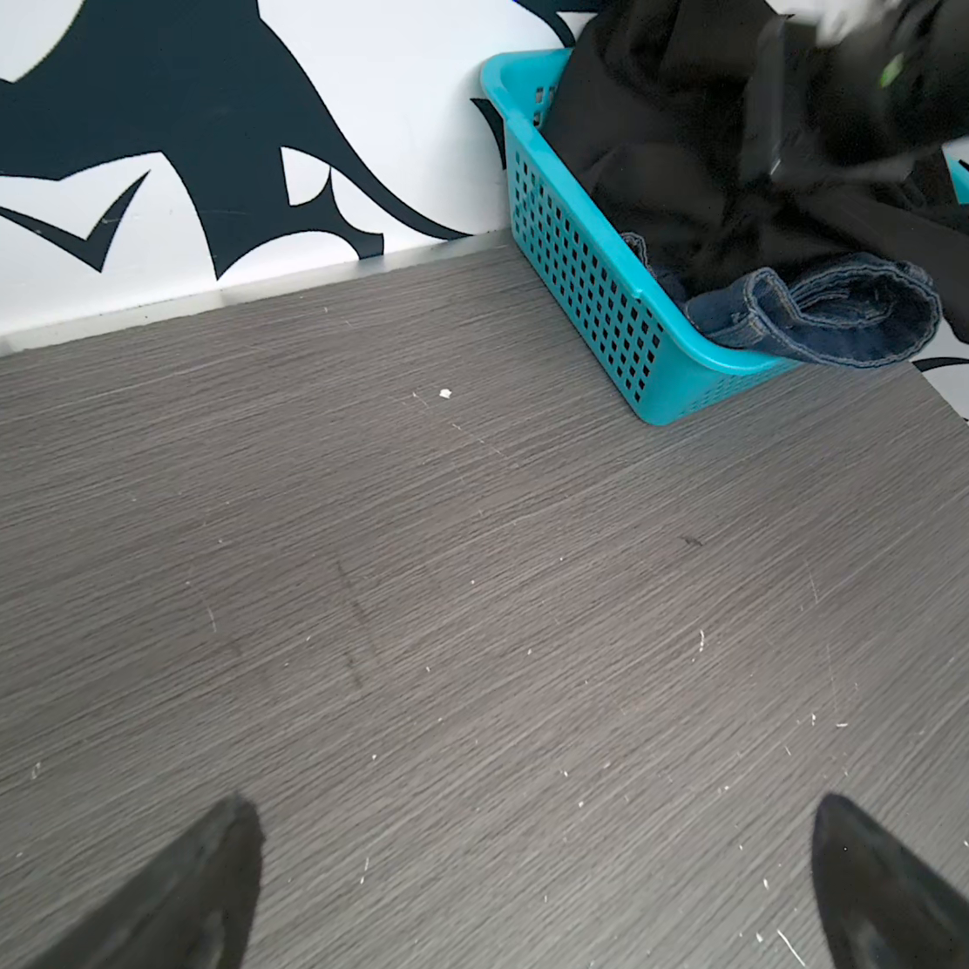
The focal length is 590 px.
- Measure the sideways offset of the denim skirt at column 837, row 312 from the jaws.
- right by 163 mm
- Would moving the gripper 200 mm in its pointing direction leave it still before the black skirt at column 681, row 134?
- yep
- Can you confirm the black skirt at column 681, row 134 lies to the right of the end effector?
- yep
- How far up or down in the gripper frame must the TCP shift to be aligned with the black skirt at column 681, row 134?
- up by 116 mm
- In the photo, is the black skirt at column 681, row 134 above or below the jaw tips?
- above
